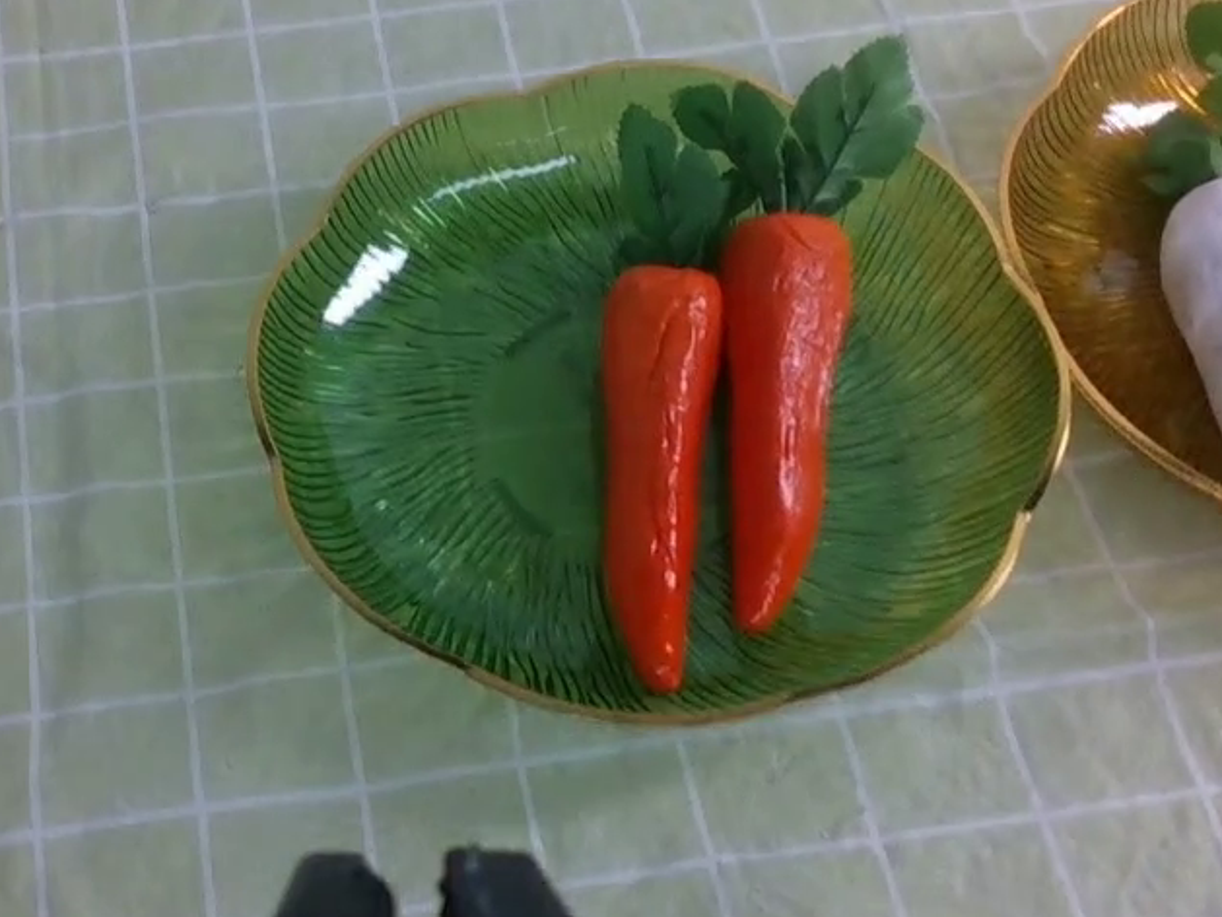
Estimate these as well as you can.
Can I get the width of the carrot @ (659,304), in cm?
3.3 centimeters.
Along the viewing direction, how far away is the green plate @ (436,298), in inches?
23.2 inches.
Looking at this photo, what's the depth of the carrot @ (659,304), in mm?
543 millimeters.
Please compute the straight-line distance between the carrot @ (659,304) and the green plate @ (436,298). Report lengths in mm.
83 millimeters.
